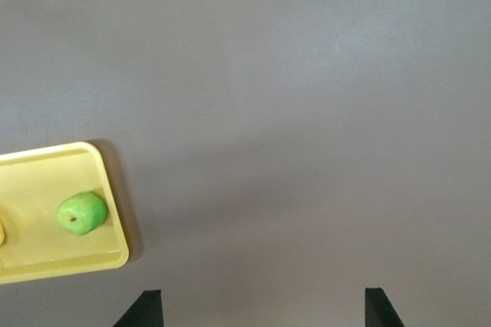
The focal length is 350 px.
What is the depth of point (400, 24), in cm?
59.6
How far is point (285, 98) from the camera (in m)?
0.634
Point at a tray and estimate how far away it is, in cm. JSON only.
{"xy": [38, 178], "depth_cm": 68.8}
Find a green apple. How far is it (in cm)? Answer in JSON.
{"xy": [82, 212], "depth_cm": 63.0}
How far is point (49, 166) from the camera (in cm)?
68.1
